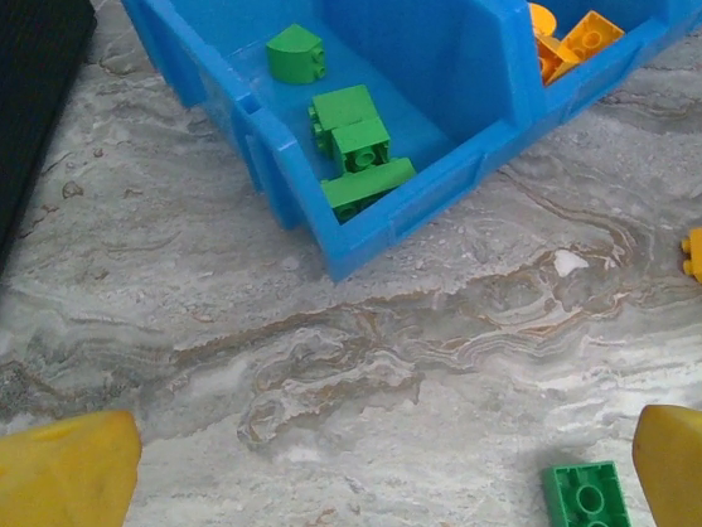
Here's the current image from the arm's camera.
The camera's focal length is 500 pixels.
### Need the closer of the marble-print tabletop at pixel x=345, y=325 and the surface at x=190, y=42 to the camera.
The surface at x=190, y=42 is closest.

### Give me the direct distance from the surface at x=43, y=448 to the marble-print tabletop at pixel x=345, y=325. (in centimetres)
That's roughly 23.0 centimetres.

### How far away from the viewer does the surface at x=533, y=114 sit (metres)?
That's 0.293 metres.

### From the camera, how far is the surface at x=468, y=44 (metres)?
I'd estimate 0.288 metres.

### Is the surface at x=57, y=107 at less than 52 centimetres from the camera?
yes

